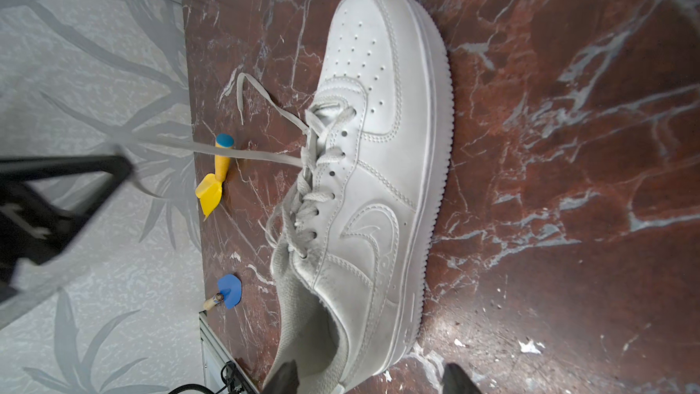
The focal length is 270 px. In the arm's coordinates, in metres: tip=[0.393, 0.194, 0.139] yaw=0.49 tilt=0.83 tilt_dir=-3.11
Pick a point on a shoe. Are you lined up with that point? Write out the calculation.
Shoe: at (366, 169)
Spot straight below the gripper: (491, 280)
Gap right in the picture ≈ -0.060 m
Gap up in the picture ≈ 0.072 m
Picture right, in the arm's axes = (cos(yaw), sin(yaw)) = (cos(0.49), sin(0.49)) = (0.882, 0.471)
Picture up, in the arm's axes = (-sin(yaw), cos(yaw)) = (-0.471, 0.882)
Move = gap right × picture right + gap up × picture up = -0.060 × (0.882, 0.471) + 0.072 × (-0.471, 0.882) = (-0.087, 0.035) m
Target = tip + move = (0.393, 0.194) + (-0.087, 0.035) = (0.306, 0.229) m
Distance to move = √((-0.087)² + 0.035²) = 0.094 m
Lined up (within 0.02 m)? 0.094 ≥ 0.02, so no
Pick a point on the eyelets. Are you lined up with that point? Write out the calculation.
Eyelets: at (332, 174)
Spot straight below the gripper: (491, 280)
Gap right in the picture ≈ -0.076 m
Gap up in the picture ≈ 0.069 m
Picture right, in the arm's axes = (cos(yaw), sin(yaw)) = (cos(0.49), sin(0.49)) = (0.882, 0.471)
Picture up, in the arm's axes = (-sin(yaw), cos(yaw)) = (-0.471, 0.882)
Move = gap right × picture right + gap up × picture up = -0.076 × (0.882, 0.471) + 0.069 × (-0.471, 0.882) = (-0.100, 0.025) m
Target = tip + move = (0.393, 0.194) + (-0.100, 0.025) = (0.293, 0.219) m
Distance to move = √((-0.100)² + 0.025²) = 0.103 m
Lined up (within 0.02 m)? 0.103 ≥ 0.02, so no
